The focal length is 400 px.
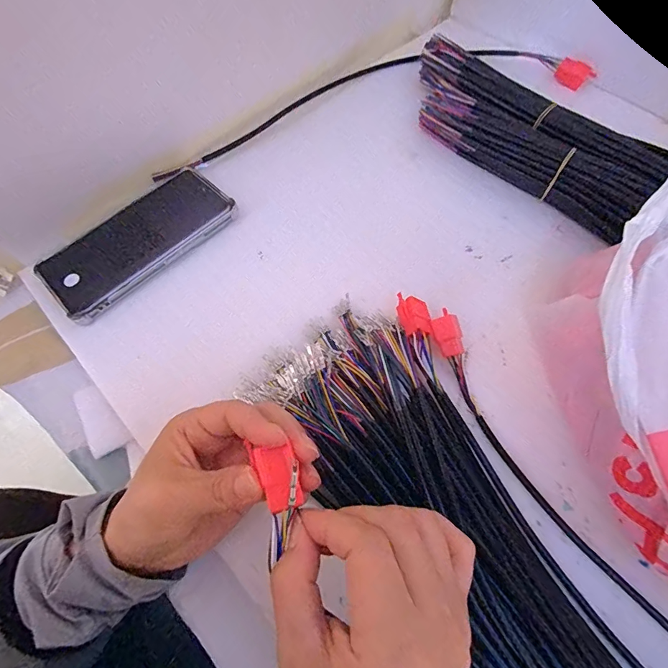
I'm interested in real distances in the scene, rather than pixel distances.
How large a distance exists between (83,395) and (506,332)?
0.33m

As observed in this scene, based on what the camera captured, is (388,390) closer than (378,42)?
Yes

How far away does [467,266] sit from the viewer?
350mm

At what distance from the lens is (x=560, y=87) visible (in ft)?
1.44

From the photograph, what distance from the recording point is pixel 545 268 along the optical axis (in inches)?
13.37

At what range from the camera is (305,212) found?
37.1 cm

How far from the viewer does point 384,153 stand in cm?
40.6

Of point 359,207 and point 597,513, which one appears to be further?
point 359,207

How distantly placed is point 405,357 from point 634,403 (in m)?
0.14

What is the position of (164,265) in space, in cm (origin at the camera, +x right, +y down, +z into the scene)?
(-14.5, -5.8, 34.1)

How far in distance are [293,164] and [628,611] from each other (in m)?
0.43

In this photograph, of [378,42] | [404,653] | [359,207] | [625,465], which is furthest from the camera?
[378,42]

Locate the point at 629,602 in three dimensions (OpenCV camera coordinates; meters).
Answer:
(0.185, 0.168, 0.250)

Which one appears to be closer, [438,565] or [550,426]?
[438,565]

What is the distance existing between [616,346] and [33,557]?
0.35 m

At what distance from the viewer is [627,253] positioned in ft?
0.65

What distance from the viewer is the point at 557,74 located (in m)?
0.44

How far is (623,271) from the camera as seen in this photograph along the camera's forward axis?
0.654 feet

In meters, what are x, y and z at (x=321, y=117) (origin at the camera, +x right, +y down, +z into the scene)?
(-0.013, -0.227, 0.419)

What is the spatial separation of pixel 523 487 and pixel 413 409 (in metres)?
0.10

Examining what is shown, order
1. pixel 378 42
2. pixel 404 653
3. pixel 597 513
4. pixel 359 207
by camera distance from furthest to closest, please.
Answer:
1. pixel 378 42
2. pixel 359 207
3. pixel 597 513
4. pixel 404 653

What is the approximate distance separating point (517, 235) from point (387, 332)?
160 millimetres

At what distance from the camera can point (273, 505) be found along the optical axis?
7.21 inches
